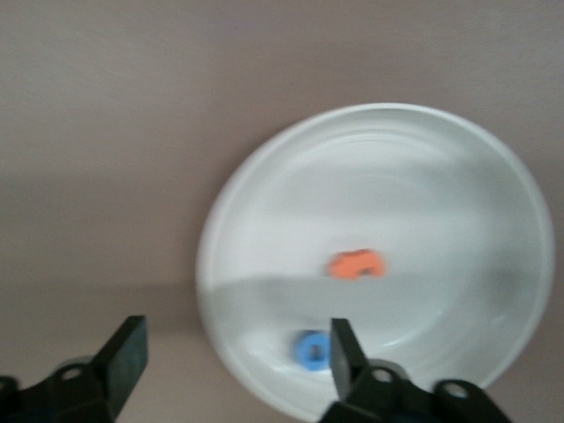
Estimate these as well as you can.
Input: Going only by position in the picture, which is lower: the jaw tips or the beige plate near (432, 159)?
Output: The jaw tips.
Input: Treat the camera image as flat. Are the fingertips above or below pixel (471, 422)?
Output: Above.
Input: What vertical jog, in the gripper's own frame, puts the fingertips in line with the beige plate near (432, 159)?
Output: 7.6 cm up.
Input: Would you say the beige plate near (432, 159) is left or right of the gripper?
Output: Right.
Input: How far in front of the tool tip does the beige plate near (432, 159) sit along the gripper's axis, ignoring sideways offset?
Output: About 5.3 cm.
